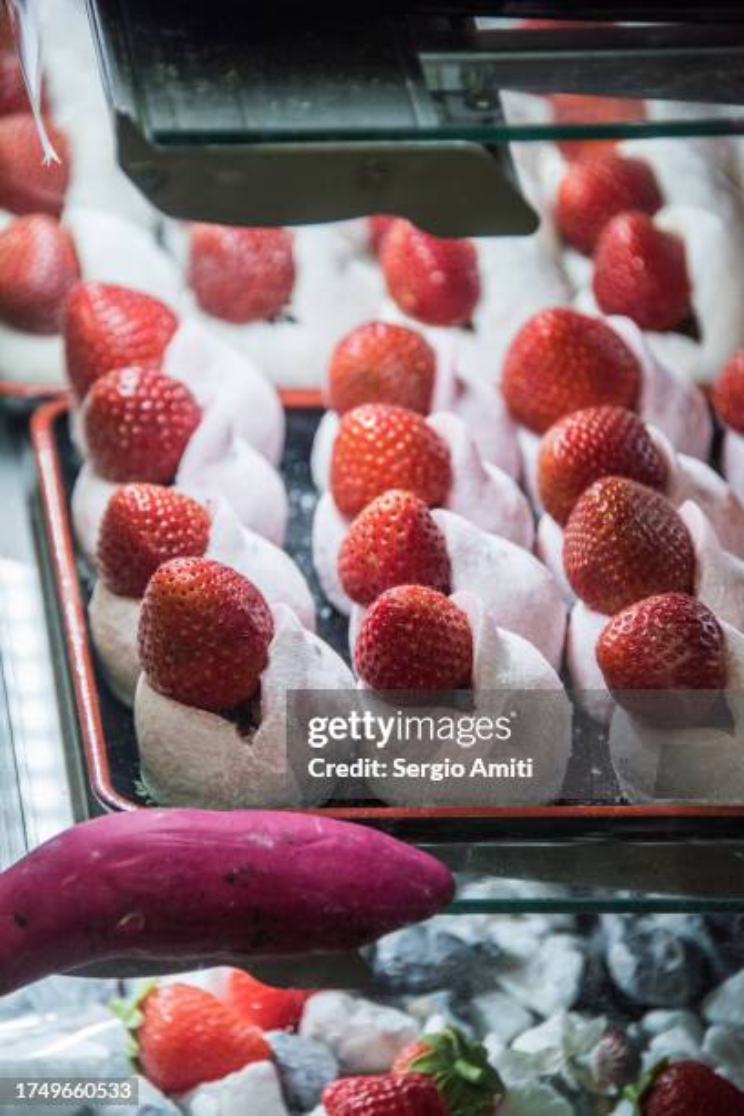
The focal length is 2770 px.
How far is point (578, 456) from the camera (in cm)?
76.7
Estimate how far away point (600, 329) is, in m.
0.81
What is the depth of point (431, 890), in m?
0.65
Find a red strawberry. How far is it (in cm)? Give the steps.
Position in the image: (203, 633)
Edge pixels: (183, 558), (225, 708)
Apparent size = √((225 − 183)² + (708 − 558)²) = 156 px
Physical size ≈ 3.8 cm
Depth = focal length × physical size / apparent size = 2770 × 3.8 / 156 = 67.5 cm
